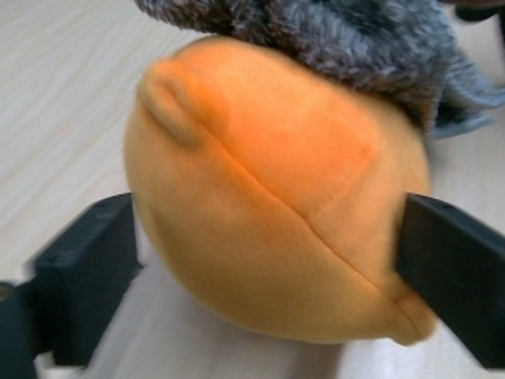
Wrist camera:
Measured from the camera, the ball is 4 inches away.
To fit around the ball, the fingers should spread 4 inches.
